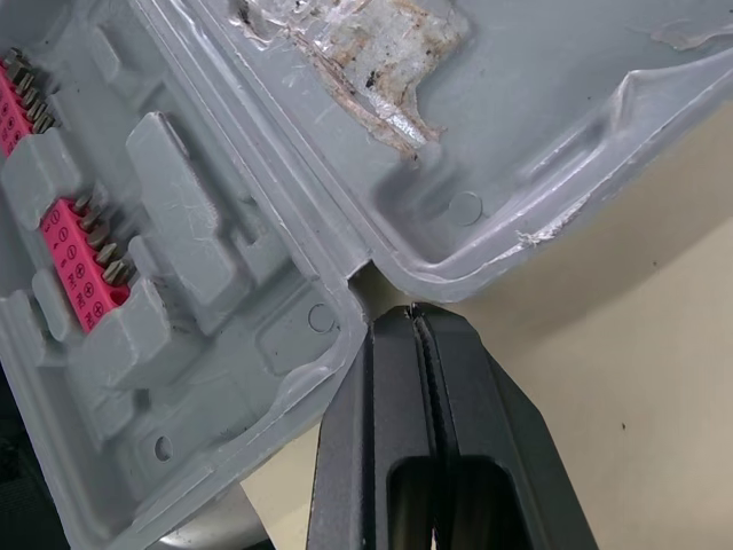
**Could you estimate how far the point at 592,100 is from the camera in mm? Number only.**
97

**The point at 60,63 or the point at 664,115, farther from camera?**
point at 60,63

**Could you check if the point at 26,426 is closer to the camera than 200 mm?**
yes

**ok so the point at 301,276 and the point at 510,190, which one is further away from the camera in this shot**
point at 301,276

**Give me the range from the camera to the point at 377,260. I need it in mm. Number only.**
96

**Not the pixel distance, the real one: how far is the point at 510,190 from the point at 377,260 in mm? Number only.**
34

